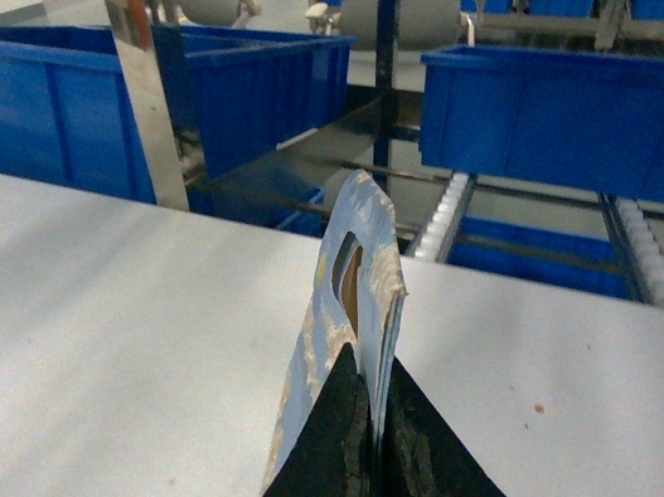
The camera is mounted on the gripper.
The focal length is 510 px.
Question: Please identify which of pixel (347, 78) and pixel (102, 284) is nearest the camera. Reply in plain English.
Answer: I'd say pixel (102, 284).

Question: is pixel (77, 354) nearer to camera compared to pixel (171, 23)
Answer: yep

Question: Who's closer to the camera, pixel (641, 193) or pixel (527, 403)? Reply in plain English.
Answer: Pixel (527, 403), it seems.

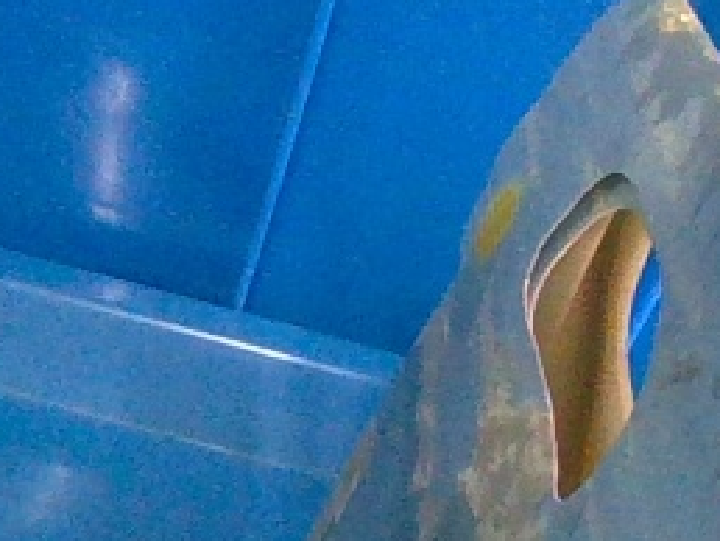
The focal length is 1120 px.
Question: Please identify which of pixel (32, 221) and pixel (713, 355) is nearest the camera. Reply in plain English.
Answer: I'd say pixel (713, 355).

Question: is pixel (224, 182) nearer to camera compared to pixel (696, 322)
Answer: nope

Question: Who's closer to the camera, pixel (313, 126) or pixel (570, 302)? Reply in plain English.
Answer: Pixel (570, 302), it seems.

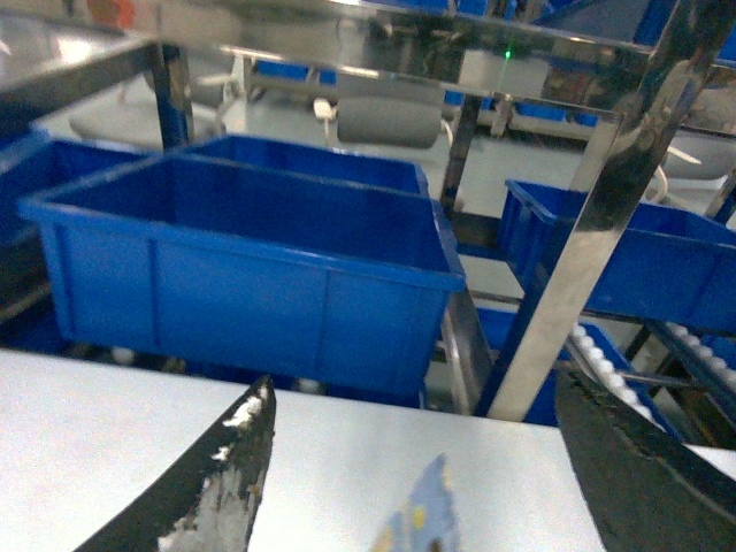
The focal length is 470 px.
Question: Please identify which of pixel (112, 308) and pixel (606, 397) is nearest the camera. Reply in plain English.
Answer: I'd say pixel (606, 397).

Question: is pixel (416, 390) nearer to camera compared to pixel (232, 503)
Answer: nope

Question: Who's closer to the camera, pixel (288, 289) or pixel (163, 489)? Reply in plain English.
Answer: Pixel (163, 489), it seems.

